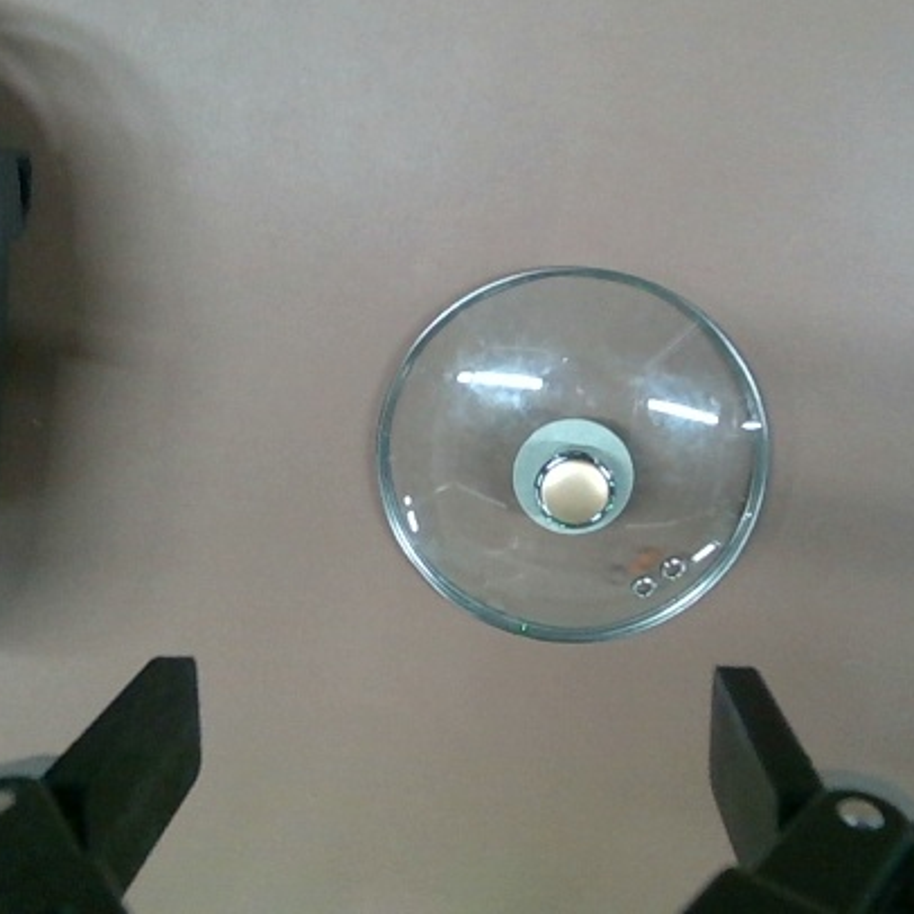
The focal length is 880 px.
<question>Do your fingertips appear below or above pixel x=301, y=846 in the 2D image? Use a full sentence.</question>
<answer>The fingertips appear above pixel x=301, y=846 in the 2D image.</answer>
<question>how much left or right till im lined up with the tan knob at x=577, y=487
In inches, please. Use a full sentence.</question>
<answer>To be in line with the tan knob at x=577, y=487, the fingertips should slide 1.8 inches right.</answer>
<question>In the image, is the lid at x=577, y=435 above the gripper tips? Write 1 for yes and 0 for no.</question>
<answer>1.</answer>
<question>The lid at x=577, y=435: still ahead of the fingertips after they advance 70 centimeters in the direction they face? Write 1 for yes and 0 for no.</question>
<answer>0</answer>
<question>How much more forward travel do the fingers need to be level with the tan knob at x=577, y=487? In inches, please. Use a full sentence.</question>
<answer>Along the tool axis, the tan knob at x=577, y=487 sits beyond the tool tip by 12.6 inches.</answer>
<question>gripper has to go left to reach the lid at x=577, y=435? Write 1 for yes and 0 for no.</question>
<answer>0</answer>
